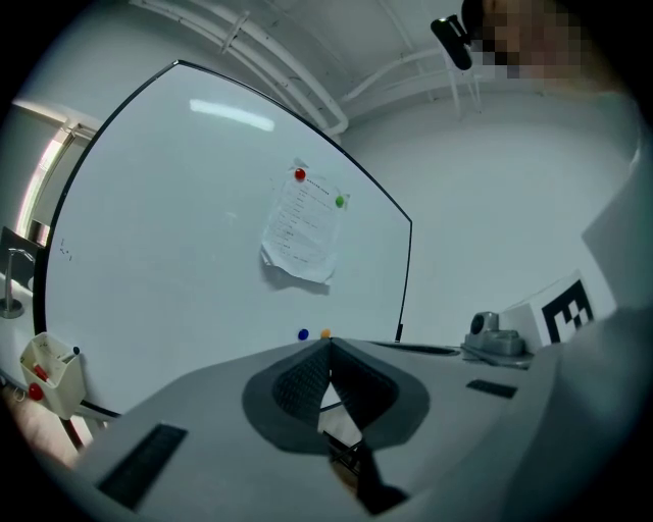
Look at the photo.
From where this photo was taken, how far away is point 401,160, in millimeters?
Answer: 1174 mm.
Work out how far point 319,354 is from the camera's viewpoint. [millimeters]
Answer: 92 mm.
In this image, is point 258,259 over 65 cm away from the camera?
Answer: No.
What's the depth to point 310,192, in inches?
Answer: 15.3 in.
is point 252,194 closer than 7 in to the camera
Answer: No.
